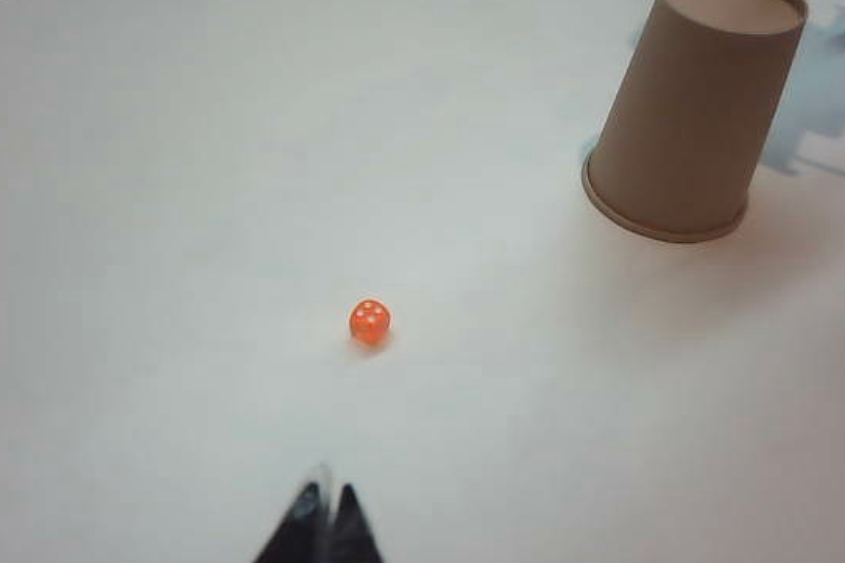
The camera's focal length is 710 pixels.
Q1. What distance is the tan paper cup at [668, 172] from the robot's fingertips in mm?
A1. 230

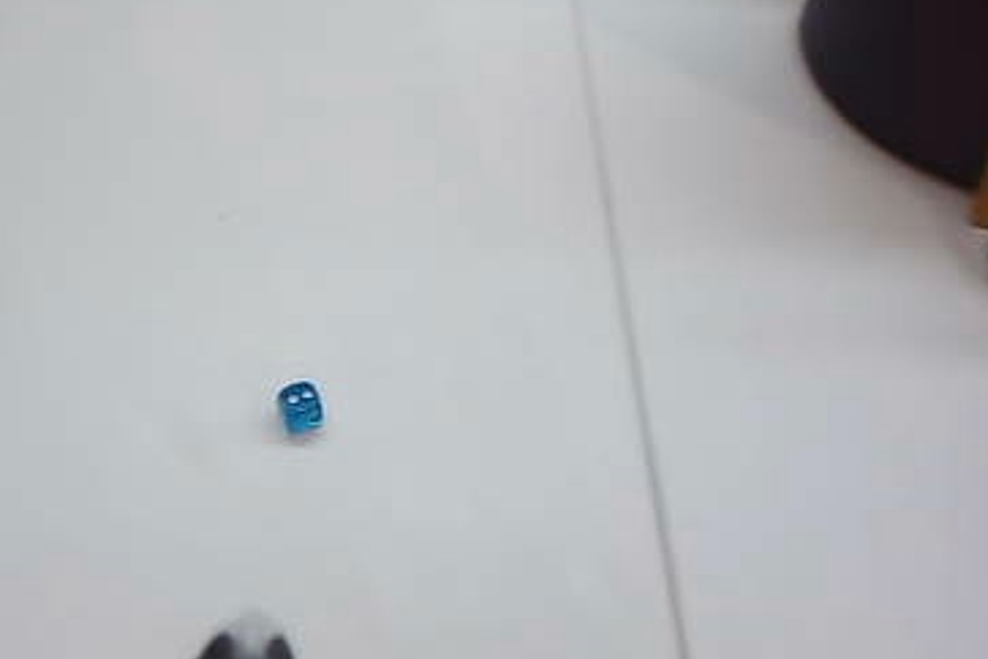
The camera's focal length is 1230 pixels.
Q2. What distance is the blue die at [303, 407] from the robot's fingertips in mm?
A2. 289

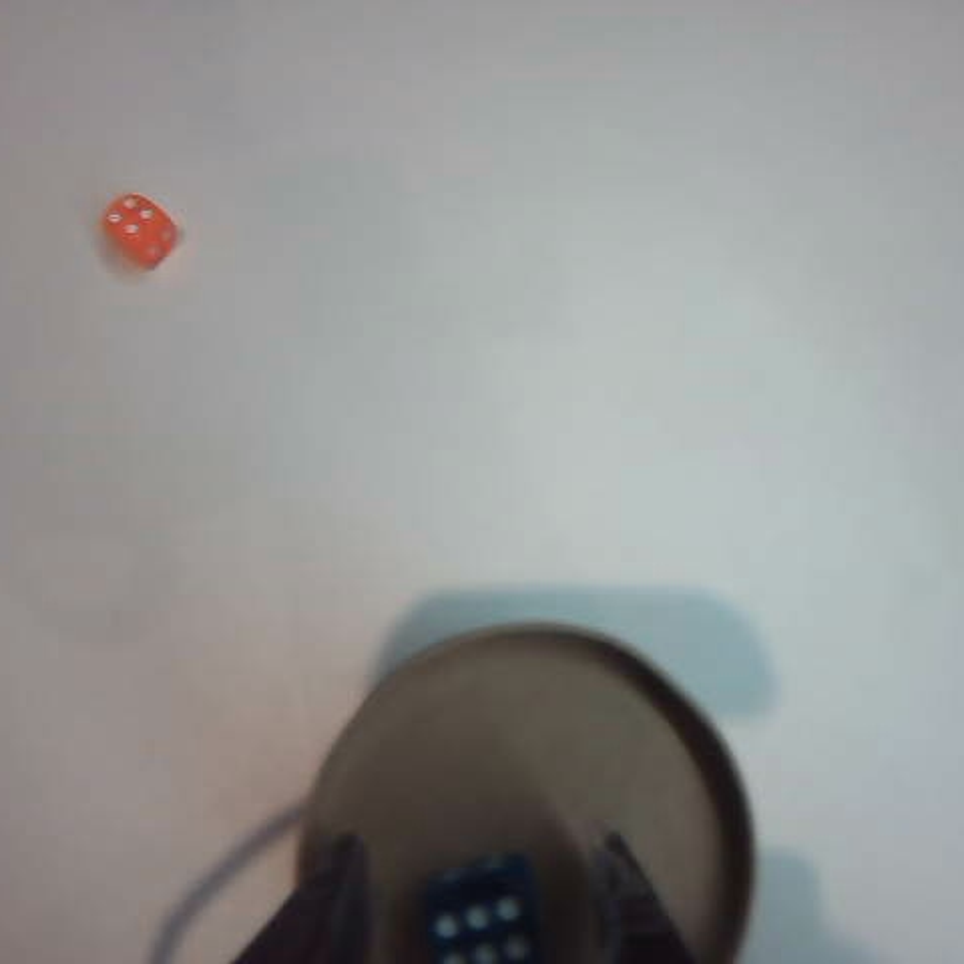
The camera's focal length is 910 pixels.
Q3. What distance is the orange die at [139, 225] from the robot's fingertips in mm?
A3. 173

